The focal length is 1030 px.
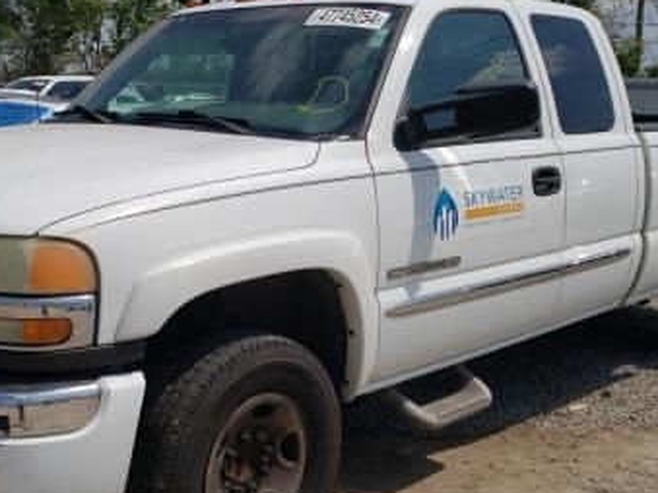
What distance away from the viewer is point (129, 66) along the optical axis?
4484 mm

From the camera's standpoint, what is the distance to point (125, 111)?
4.14 m

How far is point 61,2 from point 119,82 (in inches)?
1772

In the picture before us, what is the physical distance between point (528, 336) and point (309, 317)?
4.22ft

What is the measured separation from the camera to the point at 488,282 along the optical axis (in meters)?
4.09

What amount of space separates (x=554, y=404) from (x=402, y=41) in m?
2.43

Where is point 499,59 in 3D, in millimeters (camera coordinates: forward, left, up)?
(4402, -716, 789)

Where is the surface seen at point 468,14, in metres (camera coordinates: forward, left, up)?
(4.26, -0.57, 0.95)

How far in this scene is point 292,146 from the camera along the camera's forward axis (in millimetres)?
3400

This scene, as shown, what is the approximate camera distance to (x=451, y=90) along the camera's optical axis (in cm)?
403

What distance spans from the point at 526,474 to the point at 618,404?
4.00ft

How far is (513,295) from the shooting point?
4246mm

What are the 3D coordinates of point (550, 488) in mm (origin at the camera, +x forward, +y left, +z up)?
(4328, -913, -1002)

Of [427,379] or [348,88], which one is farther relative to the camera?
[427,379]

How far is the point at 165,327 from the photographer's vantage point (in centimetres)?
320

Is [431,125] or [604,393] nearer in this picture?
[431,125]

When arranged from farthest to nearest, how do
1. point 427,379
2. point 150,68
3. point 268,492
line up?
point 427,379 > point 150,68 > point 268,492

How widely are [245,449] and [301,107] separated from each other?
1233mm

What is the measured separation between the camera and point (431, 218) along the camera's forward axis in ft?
12.3

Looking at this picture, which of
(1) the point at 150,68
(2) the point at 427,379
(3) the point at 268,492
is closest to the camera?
(3) the point at 268,492

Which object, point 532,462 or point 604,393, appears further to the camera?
point 604,393

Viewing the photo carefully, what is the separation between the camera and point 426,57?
3939 mm

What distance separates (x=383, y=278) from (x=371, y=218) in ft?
0.75
